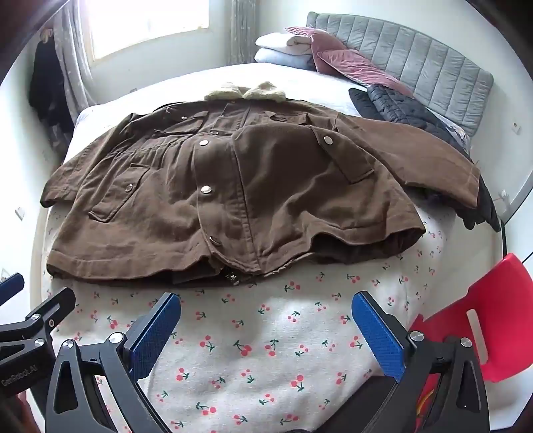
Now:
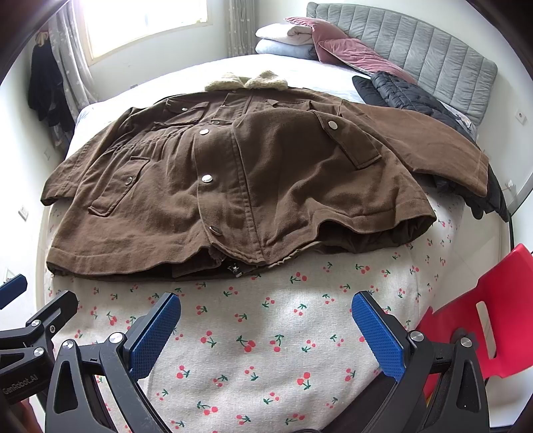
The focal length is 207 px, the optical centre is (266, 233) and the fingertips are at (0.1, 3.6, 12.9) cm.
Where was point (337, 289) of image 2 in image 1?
[329, 298]
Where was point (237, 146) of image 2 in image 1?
[235, 159]
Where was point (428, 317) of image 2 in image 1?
[418, 324]
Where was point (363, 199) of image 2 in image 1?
[355, 212]
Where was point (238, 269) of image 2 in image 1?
[236, 278]
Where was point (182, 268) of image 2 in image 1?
[182, 276]
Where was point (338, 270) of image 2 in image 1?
[330, 279]
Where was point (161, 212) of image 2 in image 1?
[161, 220]
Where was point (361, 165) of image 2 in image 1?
[354, 180]
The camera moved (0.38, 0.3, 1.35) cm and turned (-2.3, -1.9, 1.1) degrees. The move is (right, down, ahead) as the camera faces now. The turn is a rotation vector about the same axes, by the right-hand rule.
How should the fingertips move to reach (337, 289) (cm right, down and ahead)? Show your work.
Match in image 1: (329, 298)
Lens distortion: small
Without the rotation = (329, 298) rotated by (2.3, 1.9, -1.1) degrees = (337, 288)
Disparity in y = 288 - 289 = -1 px, too small to triangulate
Depth ≈ 21.3 cm
Right of the camera ≈ 7.8 cm
Down from the camera ≈ 6.2 cm
Offset = (right, down, depth) - fingertips = (7.8, 6.2, 21.3) - (0.1, 3.6, 12.9) = (7.7, 2.6, 8.4) cm
Between the fingers? no
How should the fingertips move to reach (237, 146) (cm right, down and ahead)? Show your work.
Match in image 1: (235, 159)
Lens distortion: small
Without the rotation = (235, 159) rotated by (2.3, 1.9, -1.1) degrees = (240, 150)
Disparity in y = 150 - 146 = 4 px, too small to triangulate
Depth ≈ 29.1 cm
Right of the camera ≈ -4.5 cm
Down from the camera ≈ -13.1 cm
Offset = (right, down, depth) - fingertips = (-4.5, -13.1, 29.1) - (0.1, 3.6, 12.9) = (-4.6, -16.7, 16.2) cm
Between the fingers? no
